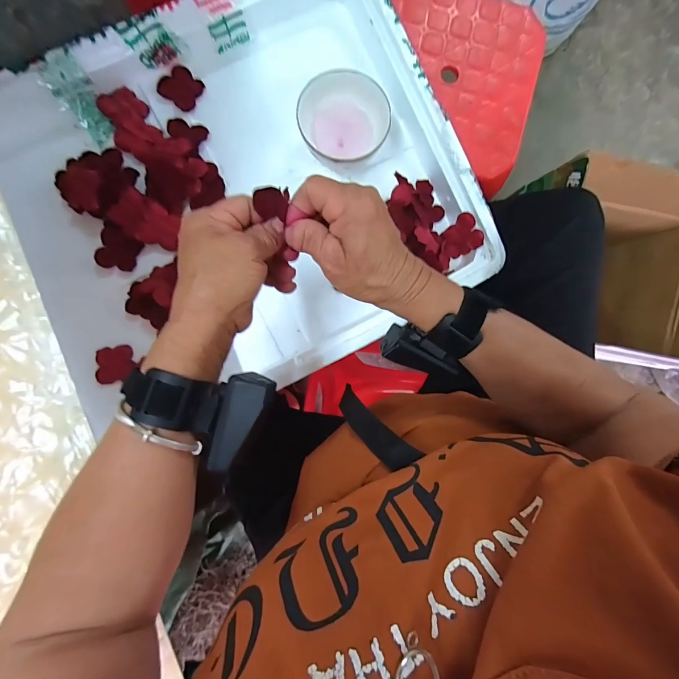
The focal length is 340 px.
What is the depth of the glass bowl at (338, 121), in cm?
43.5
